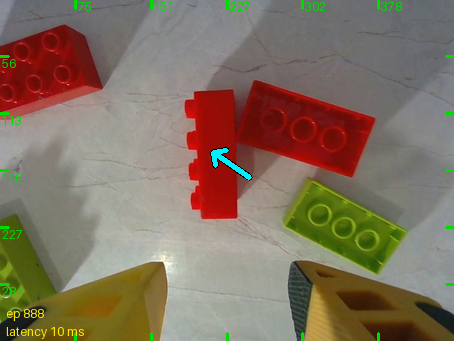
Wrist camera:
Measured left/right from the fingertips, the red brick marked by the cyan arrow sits 0.7cm to the left.
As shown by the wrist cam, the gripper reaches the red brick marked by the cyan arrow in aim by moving up.
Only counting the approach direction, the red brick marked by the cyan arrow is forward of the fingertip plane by 5.8cm.
